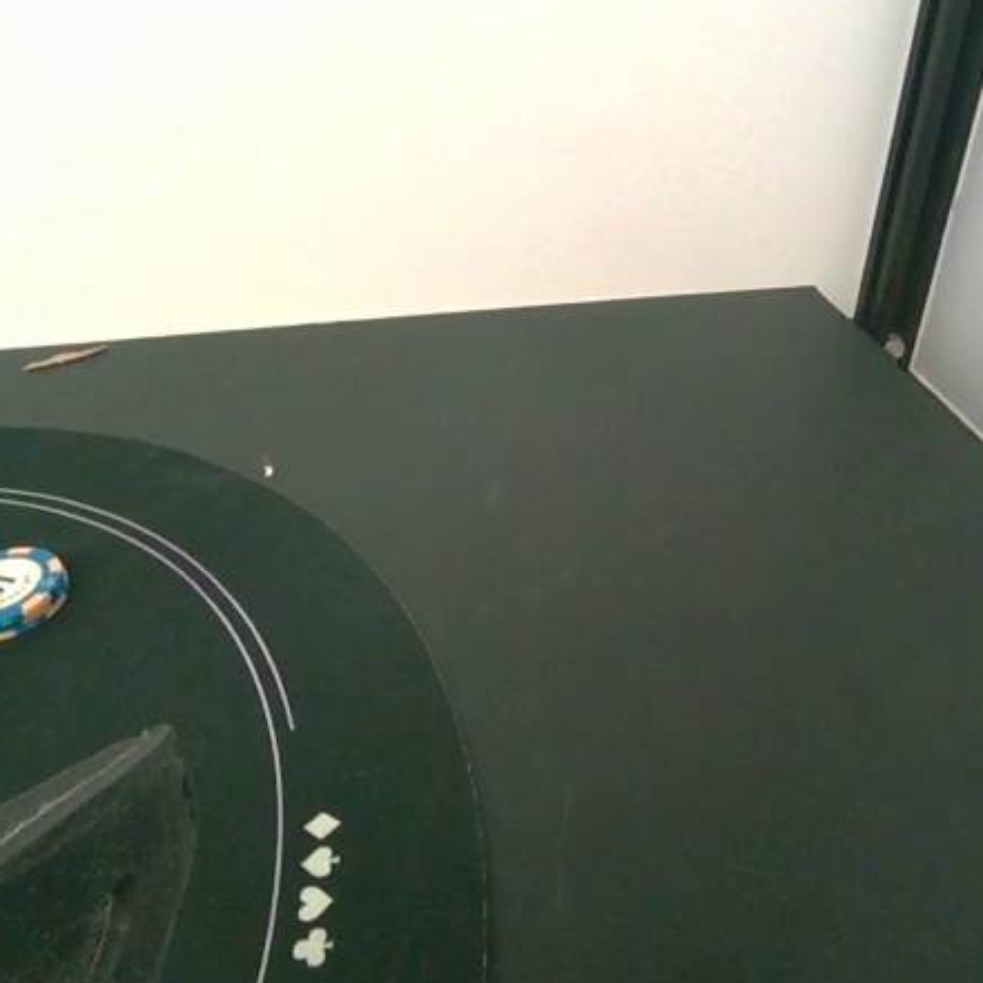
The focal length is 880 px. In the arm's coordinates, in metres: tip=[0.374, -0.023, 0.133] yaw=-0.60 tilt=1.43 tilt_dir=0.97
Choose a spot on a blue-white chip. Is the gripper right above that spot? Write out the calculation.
Blue-white chip: pixel (7, 591)
Spot straight below the gripper: below the image
Offset right in the image ≈ -0.193 m
Offset up in the image ≈ 0.158 m
Image right, in the arm's axes = (cos(yaw), sin(yaw)) = (cos(-0.60), sin(-0.60)) = (0.825, -0.565)
Image up, in the arm's axes = (-sin(yaw), cos(yaw)) = (0.565, 0.825)
Move = offset right * image right + offset up * image up = -0.193 * (0.825, -0.565) + 0.158 * (0.565, 0.825) = (-0.070, 0.239) m
New position = tip + move = (0.374, -0.023) + (-0.070, 0.239) = (0.304, 0.216) m
Length of the move = sqrt((-0.070)^2 + 0.239^2) = 0.249 m
Lined up (within 0.02 m)? 0.249 >= 0.02, so no
